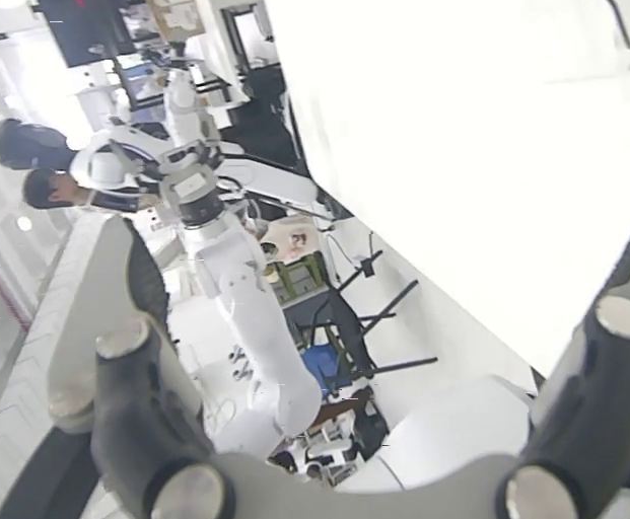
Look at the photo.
depth of the spot at x=222, y=245
(A) 2.2 ft (B) 3.3 ft
-> (A) 2.2 ft
Depth estimate for the spot at x=297, y=13, please.
(A) 7.1 ft (B) 3.6 ft (C) 1.8 ft (D) 14.0 ft
-> (C) 1.8 ft
Who's farther from the camera here, the spot at x=473, y=339 or the spot at x=353, y=332?
(A) the spot at x=353, y=332 (B) the spot at x=473, y=339
-> (A) the spot at x=353, y=332
Which is nearer to us in this shot, the spot at x=207, y=195 or the spot at x=103, y=40?
(A) the spot at x=103, y=40 (B) the spot at x=207, y=195
-> (B) the spot at x=207, y=195
Determine the distance from the spot at x=207, y=195 to the spot at x=16, y=346.
(A) 23.2 ft (B) 34.3 ft
-> (A) 23.2 ft
What's the straight distance from the spot at x=103, y=40 over to the spot at x=297, y=13?
(A) 8.0 ft (B) 13.8 ft
-> (A) 8.0 ft
Looking at this photo, what's the depth of the spot at x=16, y=346?
(A) 32.7 ft (B) 14.5 ft (C) 21.8 ft
-> (C) 21.8 ft
